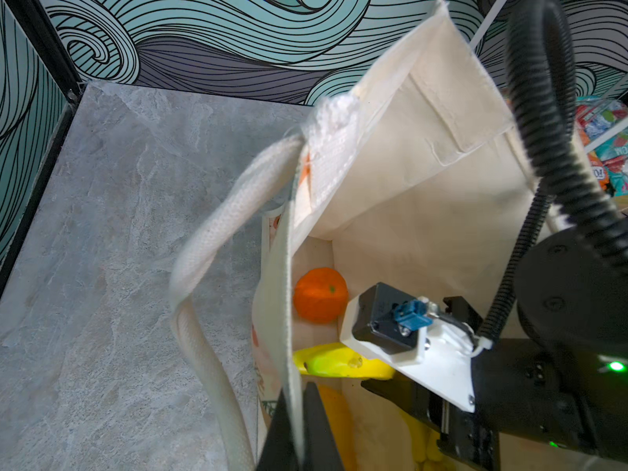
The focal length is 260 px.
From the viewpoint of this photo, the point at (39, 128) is 16.2 in away.
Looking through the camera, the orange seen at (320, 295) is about 12.9 in away.
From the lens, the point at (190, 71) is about 19.5 in away.
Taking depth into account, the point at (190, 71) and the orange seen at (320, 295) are 18.5 in apart.
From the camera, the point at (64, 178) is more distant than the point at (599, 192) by 11.8 in.
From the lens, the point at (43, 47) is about 16.0 in away.
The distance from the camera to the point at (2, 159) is 13.6 in.
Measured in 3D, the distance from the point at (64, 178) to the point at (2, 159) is 3.0 in.
